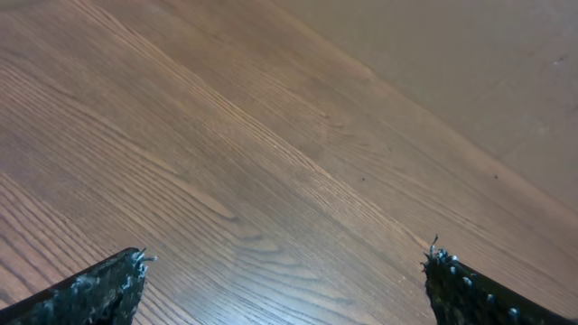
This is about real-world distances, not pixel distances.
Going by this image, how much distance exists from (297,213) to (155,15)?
45.1cm

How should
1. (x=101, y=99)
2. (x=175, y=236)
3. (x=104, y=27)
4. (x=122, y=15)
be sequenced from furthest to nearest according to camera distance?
(x=122, y=15), (x=104, y=27), (x=101, y=99), (x=175, y=236)

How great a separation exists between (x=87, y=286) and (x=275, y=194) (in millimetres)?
353

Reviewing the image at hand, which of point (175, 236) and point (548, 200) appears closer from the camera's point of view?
point (175, 236)

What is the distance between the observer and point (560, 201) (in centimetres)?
70.6

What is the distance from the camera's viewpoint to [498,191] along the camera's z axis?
2.089ft

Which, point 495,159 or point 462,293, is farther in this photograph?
point 495,159

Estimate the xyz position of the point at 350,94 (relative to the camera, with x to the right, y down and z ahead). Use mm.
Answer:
(131, -149, 633)

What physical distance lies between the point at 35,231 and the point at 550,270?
2.643ft

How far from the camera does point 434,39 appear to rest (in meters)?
0.631

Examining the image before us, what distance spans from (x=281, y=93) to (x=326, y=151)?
0.141 meters

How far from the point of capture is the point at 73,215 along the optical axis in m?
0.311

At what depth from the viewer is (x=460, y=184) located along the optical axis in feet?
1.963

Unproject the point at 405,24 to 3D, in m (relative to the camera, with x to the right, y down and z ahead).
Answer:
(0.255, -0.304, 0.640)

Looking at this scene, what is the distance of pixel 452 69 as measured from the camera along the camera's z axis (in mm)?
650

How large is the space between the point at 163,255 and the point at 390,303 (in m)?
0.296

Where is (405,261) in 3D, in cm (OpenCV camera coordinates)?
(17.4, 14.8, 44.0)

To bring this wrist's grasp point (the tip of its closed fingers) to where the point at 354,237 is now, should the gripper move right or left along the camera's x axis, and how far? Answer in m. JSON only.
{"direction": "right", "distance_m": 0.095}

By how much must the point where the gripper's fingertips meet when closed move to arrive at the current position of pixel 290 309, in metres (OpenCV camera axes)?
(0.001, 0.136, 0.245)

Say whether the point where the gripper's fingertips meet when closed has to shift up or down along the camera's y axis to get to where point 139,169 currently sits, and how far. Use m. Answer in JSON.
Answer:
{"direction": "up", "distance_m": 0.026}

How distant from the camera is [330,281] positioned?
0.377 m

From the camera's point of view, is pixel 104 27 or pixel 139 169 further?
pixel 104 27

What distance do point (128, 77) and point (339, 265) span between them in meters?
0.412

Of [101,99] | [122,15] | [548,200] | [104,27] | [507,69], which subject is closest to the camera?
[101,99]

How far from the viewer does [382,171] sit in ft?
1.744

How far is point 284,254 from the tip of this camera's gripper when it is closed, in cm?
29.2

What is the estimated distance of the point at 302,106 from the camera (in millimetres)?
551
